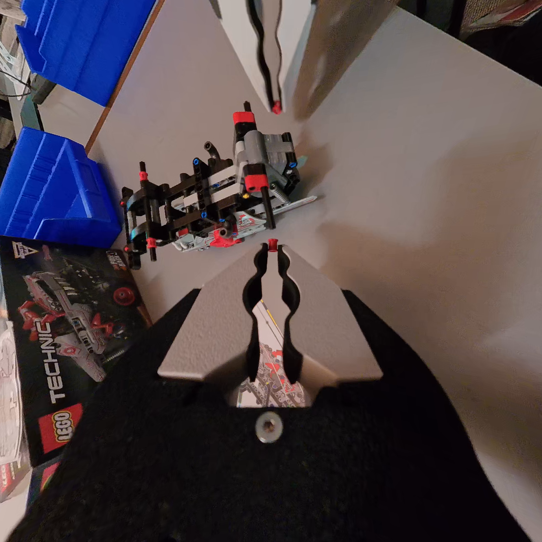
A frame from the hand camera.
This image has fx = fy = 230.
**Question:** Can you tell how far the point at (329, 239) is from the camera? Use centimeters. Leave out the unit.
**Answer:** 21.2

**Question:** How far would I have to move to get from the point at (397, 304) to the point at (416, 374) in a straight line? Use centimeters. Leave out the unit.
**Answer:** 13.0

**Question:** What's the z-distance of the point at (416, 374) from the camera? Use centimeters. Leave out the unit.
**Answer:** 6.5

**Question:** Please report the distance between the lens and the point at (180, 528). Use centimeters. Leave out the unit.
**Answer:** 3.8

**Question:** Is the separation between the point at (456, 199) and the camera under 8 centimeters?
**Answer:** Nope.

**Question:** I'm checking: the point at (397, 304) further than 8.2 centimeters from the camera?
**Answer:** Yep.

